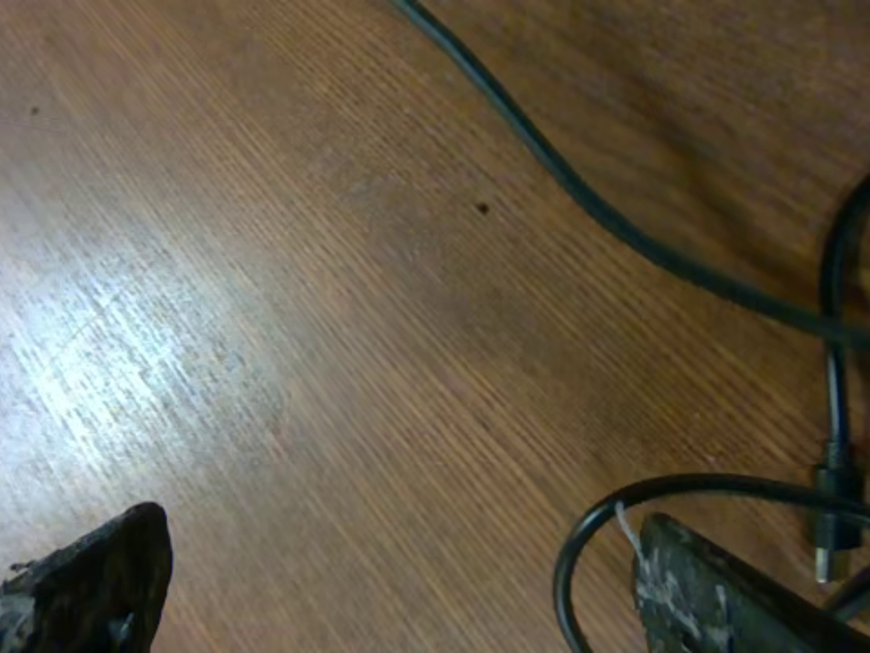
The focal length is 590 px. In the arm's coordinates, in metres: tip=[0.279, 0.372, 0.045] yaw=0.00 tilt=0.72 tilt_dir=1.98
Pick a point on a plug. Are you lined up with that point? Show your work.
Plug: at (838, 479)
Spot straight below the gripper: (477, 511)
Offset right in the image ~ 0.077 m
Offset up in the image ~ 0.009 m
Image right, in the arm's axes = (cos(yaw), sin(yaw)) = (cos(0.00), sin(0.00)) = (1.000, 0.000)
Image up, in the arm's axes = (-sin(yaw), cos(yaw)) = (0.000, 1.000)
Move = offset right * image right + offset up * image up = 0.077 * (1.000, 0.000) + 0.009 * (0.000, 1.000) = (0.077, 0.009) m
Target = tip + move = (0.279, 0.372) + (0.077, 0.009) = (0.356, 0.381) m
Length of the move = sqrt(0.077**2 + 0.009**2) = 0.078 m
Lined up (within 0.02 m)? 0.078 >= 0.02, so no
